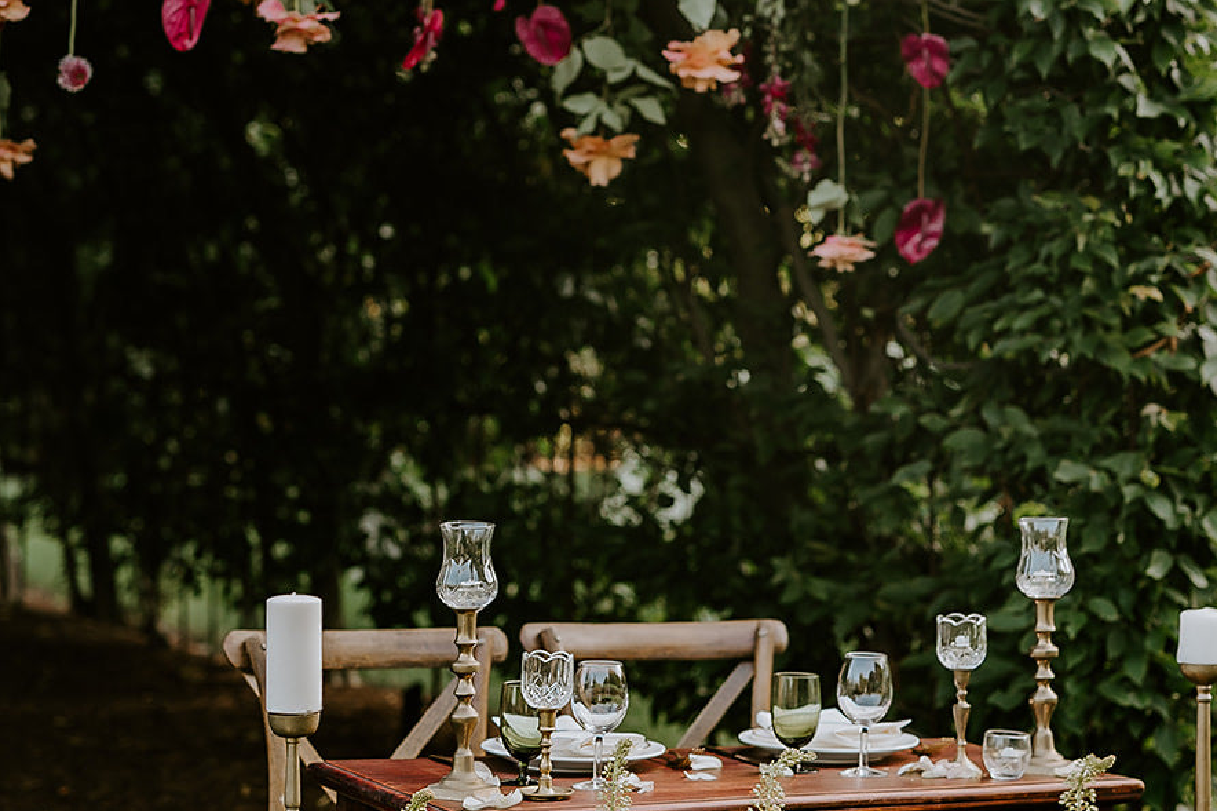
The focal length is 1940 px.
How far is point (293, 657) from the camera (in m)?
2.504
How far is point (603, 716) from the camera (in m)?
2.896
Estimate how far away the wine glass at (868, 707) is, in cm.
309.6
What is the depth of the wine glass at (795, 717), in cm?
303.7
